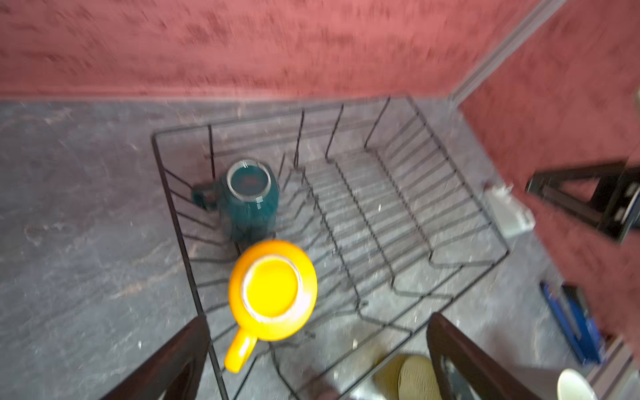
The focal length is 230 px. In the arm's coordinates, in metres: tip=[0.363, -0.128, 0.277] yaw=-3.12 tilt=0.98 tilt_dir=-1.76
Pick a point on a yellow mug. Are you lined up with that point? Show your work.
Yellow mug: at (272, 281)
Where the gripper would land, going straight down: (279, 323)
Offset right in the picture ≈ -0.008 m
Offset up in the picture ≈ 0.031 m
Picture right, in the arm's axes = (cos(yaw), sin(yaw)) = (cos(-3.12), sin(-3.12)) = (-1.000, -0.022)
Picture up, in the arm's axes = (-sin(yaw), cos(yaw)) = (0.022, -1.000)
Move = offset right · picture right + offset up · picture up = -0.008 · (-1.000, -0.022) + 0.031 · (0.022, -1.000) = (0.009, -0.031) m
Target = tip + move = (0.363, -0.128) + (0.009, -0.031) = (0.372, -0.159) m
Length of the move = √(0.009² + (-0.031)²) = 0.032 m
Lined up (within 0.02 m)? 0.032 ≥ 0.02, so no
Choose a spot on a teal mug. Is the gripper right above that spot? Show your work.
Teal mug: at (243, 195)
Where the gripper would land, going straight down: (279, 323)
Offset right in the picture ≈ -0.045 m
Offset up in the picture ≈ 0.116 m
Picture right, in the arm's axes = (cos(yaw), sin(yaw)) = (cos(-3.12), sin(-3.12)) = (-1.000, -0.022)
Picture up, in the arm's axes = (-sin(yaw), cos(yaw)) = (0.022, -1.000)
Move = offset right · picture right + offset up · picture up = -0.045 · (-1.000, -0.022) + 0.116 · (0.022, -1.000) = (0.048, -0.115) m
Target = tip + move = (0.363, -0.128) + (0.048, -0.115) = (0.411, -0.243) m
Length of the move = √(0.048² + (-0.115)²) = 0.125 m
Lined up (within 0.02 m)? 0.125 ≥ 0.02, so no
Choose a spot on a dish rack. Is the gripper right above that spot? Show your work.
Dish rack: at (387, 220)
Where the gripper would land, going straight down: (279, 323)
Offset right in the picture ≈ 0.238 m
Offset up in the picture ≈ 0.177 m
Picture right, in the arm's axes = (cos(yaw), sin(yaw)) = (cos(-3.12), sin(-3.12)) = (-1.000, -0.022)
Picture up, in the arm's axes = (-sin(yaw), cos(yaw)) = (0.022, -1.000)
Move = offset right · picture right + offset up · picture up = 0.238 · (-1.000, -0.022) + 0.177 · (0.022, -1.000) = (-0.234, -0.182) m
Target = tip + move = (0.363, -0.128) + (-0.234, -0.182) = (0.129, -0.310) m
Length of the move = √((-0.234)² + (-0.182)²) = 0.296 m
Lined up (within 0.02 m)? 0.296 ≥ 0.02, so no
